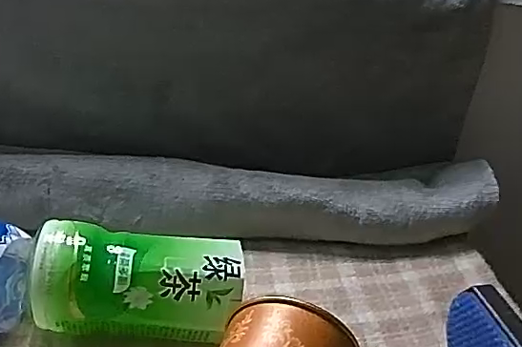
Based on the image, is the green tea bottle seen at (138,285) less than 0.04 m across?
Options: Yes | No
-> No
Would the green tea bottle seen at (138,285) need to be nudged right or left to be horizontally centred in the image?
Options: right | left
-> right
